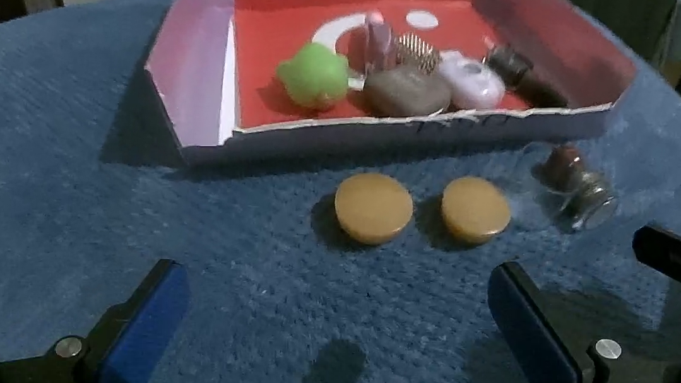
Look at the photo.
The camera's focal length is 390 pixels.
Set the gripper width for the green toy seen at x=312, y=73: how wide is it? 4.5 cm.
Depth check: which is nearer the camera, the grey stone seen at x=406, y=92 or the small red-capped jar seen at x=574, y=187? The small red-capped jar.
